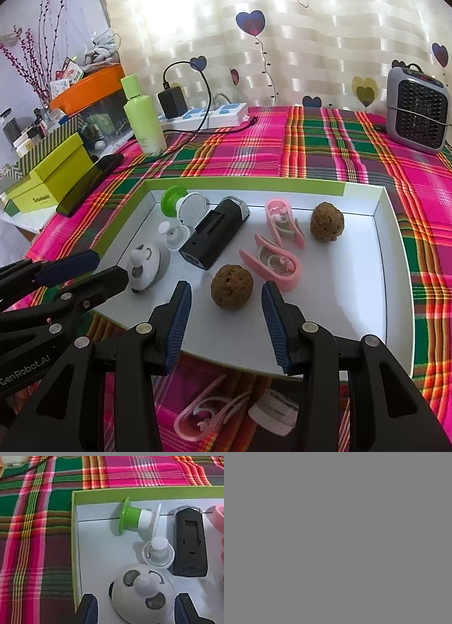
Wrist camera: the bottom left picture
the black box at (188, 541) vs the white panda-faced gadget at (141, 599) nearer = The white panda-faced gadget
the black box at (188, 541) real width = 0.026 m
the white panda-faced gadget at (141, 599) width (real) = 0.042 m
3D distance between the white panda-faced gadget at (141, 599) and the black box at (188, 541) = 0.064 m
